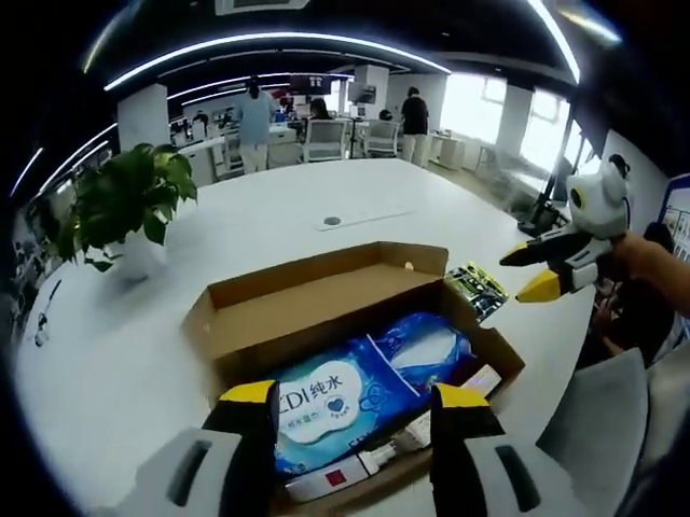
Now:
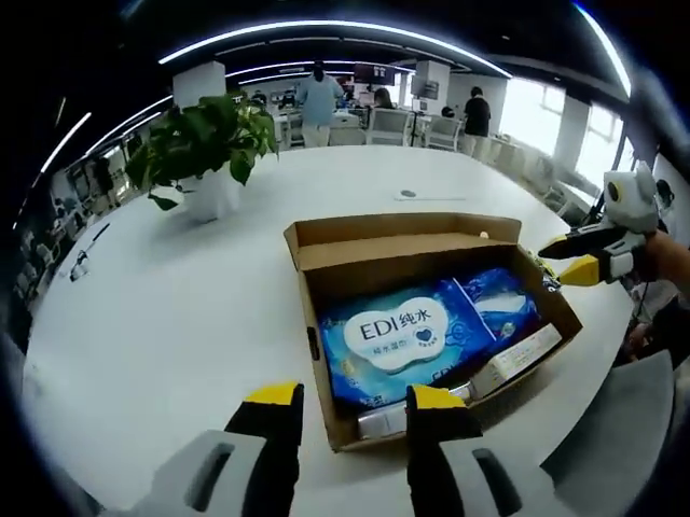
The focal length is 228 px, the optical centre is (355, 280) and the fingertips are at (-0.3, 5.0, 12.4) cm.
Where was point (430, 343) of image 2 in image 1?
[343, 413]
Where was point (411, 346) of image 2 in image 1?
[323, 418]
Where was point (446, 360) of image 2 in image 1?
[361, 427]
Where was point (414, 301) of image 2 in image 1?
[326, 366]
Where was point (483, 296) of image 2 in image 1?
[405, 345]
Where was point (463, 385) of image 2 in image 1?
[385, 444]
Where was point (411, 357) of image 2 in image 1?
[324, 429]
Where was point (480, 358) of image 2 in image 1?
[401, 419]
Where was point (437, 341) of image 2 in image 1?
[349, 410]
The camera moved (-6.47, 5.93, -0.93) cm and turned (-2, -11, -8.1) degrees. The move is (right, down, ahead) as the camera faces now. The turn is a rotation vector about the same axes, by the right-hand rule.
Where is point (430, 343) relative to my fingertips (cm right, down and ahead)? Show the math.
Same point in image 1: (343, 413)
Lens distortion: too large to triangulate
Depth ≈ 20.8 cm
Right of the camera ≈ 7.4 cm
Down from the camera ≈ 6.1 cm
Offset = (right, down, depth) − fingertips = (7.4, 6.1, 20.8) − (-0.3, 5.0, 12.4) = (7.7, 1.1, 8.4) cm
Would closing now pinch that exact spot? no
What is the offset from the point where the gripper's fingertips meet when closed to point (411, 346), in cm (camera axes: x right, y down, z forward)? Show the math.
Same point in image 1: (323, 418)
Lens distortion: too large to triangulate
Depth ≈ 20.8 cm
Right of the camera ≈ 5.4 cm
Down from the camera ≈ 6.3 cm
Offset = (right, down, depth) − fingertips = (5.4, 6.3, 20.8) − (-0.3, 5.0, 12.4) = (5.7, 1.3, 8.4) cm
Would closing now pinch that exact spot? no
